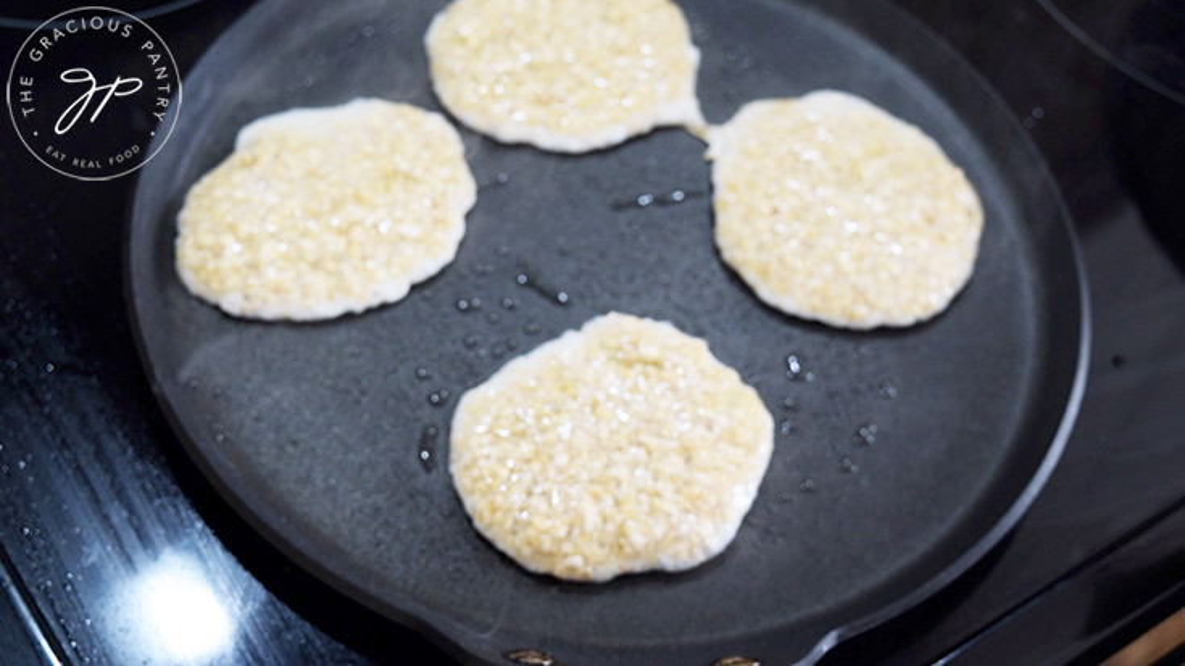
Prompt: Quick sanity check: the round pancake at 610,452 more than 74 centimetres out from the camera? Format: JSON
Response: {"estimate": false}

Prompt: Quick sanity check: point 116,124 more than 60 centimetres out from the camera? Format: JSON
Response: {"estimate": false}

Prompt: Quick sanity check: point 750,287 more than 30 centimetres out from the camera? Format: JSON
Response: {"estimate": true}

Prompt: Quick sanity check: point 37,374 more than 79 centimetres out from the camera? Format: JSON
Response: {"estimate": false}

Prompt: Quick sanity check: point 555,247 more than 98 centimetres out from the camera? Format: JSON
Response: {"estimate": false}

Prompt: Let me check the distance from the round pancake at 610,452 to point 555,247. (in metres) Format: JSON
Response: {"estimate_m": 0.072}

